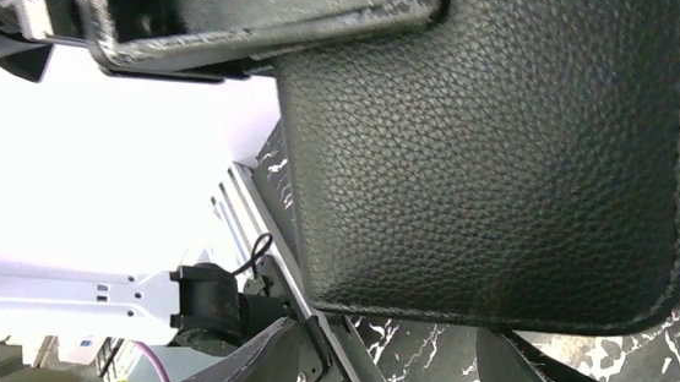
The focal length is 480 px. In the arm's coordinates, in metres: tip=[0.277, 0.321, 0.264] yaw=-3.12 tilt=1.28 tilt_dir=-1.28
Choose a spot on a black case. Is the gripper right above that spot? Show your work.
Black case: pixel (491, 163)
Where the gripper would land: (383, 326)
Offset right in the image ≈ 0.053 m
Offset up in the image ≈ 0.028 m
Image right, in the arm's axes = (cos(yaw), sin(yaw)) = (cos(-3.12), sin(-3.12)) = (-1.000, -0.022)
Image up, in the arm's axes = (-sin(yaw), cos(yaw)) = (0.022, -1.000)
Move = offset right × image right + offset up × image up = 0.053 × (-1.000, -0.022) + 0.028 × (0.022, -1.000) = (-0.052, -0.029) m
Target = tip + move = (0.277, 0.321) + (-0.052, -0.029) = (0.225, 0.292) m
Distance to move = √((-0.052)² + (-0.029)²) = 0.060 m
Lined up (within 0.02 m)? 0.060 ≥ 0.02, so no
